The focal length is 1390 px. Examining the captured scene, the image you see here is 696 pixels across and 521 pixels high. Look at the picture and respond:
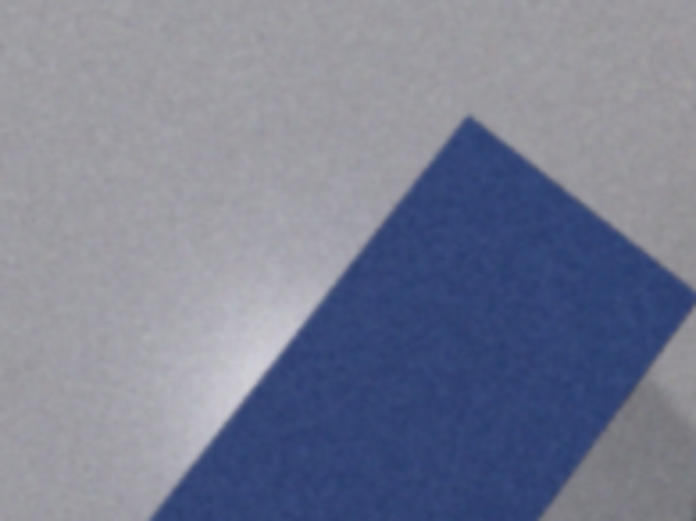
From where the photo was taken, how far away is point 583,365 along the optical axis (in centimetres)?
18.0

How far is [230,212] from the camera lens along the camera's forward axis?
0.784 ft

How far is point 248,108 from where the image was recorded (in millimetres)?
241

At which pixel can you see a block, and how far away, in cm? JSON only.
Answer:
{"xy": [380, 476], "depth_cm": 17.8}

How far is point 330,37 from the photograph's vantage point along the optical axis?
9.57 inches

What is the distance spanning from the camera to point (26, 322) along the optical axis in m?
0.236
